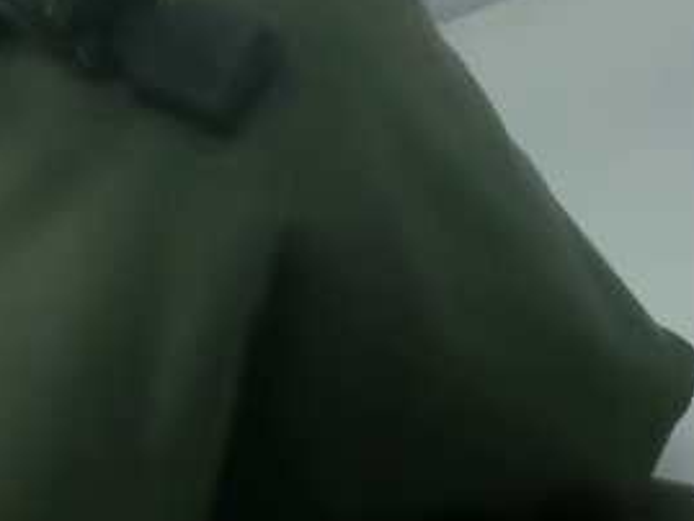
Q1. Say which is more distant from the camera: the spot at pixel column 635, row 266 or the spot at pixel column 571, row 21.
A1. The spot at pixel column 571, row 21.

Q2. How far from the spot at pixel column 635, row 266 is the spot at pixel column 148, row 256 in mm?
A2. 301mm.

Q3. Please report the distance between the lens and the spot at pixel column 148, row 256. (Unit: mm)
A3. 294mm.

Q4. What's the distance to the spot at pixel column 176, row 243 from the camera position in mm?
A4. 297mm.

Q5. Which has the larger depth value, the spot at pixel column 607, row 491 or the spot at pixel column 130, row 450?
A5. The spot at pixel column 607, row 491.

